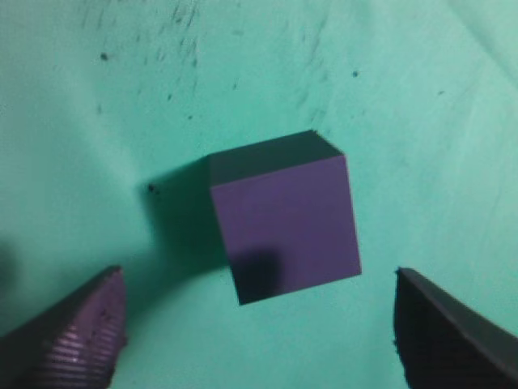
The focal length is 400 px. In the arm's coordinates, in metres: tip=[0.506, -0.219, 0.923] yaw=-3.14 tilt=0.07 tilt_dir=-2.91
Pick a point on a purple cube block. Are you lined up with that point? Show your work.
Purple cube block: at (285, 228)
Going straight down, the gripper lands at: (247, 195)
Error right in the picture ≈ 0.017 m
Error up in the picture ≈ -0.016 m
Picture right, in the arm's axes = (cos(yaw), sin(yaw)) = (cos(-3.14), sin(-3.14)) = (-1.000, -0.002)
Picture up, in the arm's axes = (-sin(yaw), cos(yaw)) = (0.002, -1.000)
Move = error right × picture right + error up × picture up = 0.017 × (-1.000, -0.002) + (-0.016) × (0.002, -1.000) = (-0.017, 0.016) m
Target = tip + move = (0.506, -0.219) + (-0.017, 0.016) = (0.489, -0.203) m
Distance to move = √((-0.017)² + 0.016²) = 0.023 m
Lined up (within 0.02 m)? 0.023 ≥ 0.02, so no
